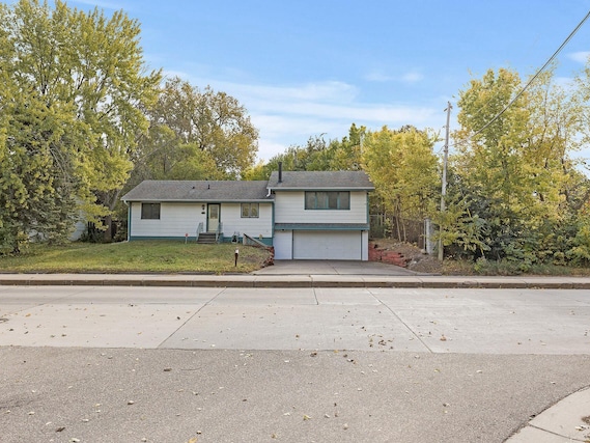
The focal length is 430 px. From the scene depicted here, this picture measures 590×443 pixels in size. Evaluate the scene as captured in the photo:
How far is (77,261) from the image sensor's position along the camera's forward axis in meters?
18.1

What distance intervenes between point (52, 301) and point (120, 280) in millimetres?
3789

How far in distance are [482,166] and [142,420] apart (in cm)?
1820

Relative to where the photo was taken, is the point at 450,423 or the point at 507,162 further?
the point at 507,162

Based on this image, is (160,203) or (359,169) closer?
(160,203)

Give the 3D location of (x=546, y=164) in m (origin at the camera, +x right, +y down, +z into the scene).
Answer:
(11.77, -2.67, 20.20)

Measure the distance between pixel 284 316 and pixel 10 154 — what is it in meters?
17.5

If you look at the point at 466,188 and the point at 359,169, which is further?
the point at 359,169

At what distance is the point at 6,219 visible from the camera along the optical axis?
64.8 feet

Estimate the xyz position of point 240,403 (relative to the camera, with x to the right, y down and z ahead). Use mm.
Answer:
(-534, 1758, 4109)

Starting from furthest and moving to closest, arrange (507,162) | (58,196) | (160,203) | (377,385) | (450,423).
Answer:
(160,203) → (58,196) → (507,162) → (377,385) → (450,423)

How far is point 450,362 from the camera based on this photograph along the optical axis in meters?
5.57

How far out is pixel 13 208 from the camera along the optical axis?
19340 mm

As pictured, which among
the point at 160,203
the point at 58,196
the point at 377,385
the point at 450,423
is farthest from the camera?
the point at 160,203

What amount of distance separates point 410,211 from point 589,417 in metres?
21.7

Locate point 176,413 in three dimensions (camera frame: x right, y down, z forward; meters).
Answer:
(-1.08, 1.74, 3.84)

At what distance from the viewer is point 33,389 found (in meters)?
4.38

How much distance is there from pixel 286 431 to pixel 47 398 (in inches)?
96.7

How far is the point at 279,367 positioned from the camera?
5.24 meters

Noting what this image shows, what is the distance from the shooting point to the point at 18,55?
20989mm

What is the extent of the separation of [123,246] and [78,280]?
31.9 feet

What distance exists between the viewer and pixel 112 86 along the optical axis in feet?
80.9

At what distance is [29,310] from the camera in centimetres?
899
